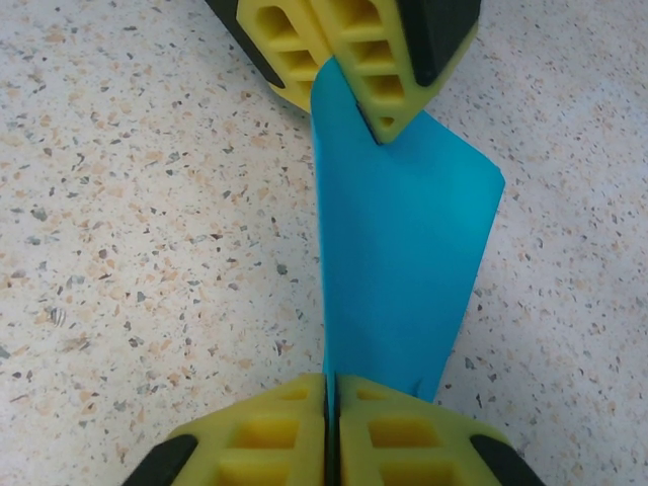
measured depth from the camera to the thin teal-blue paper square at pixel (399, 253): 0.130 metres
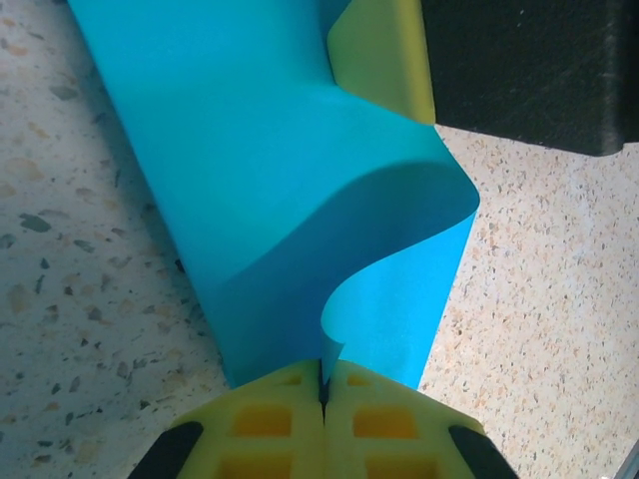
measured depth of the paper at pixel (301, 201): 0.103 metres
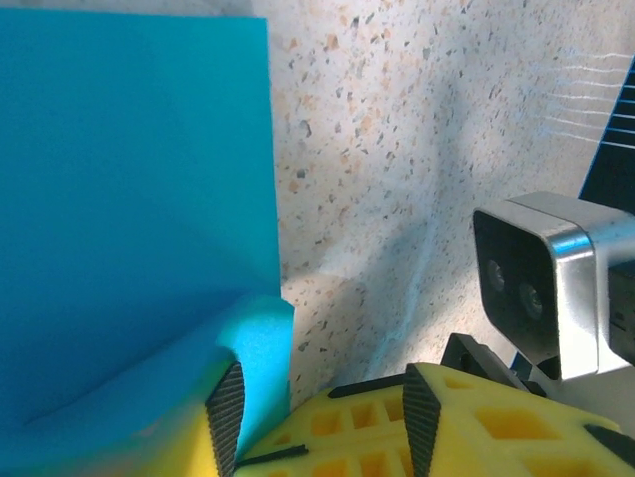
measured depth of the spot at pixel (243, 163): 0.077 metres
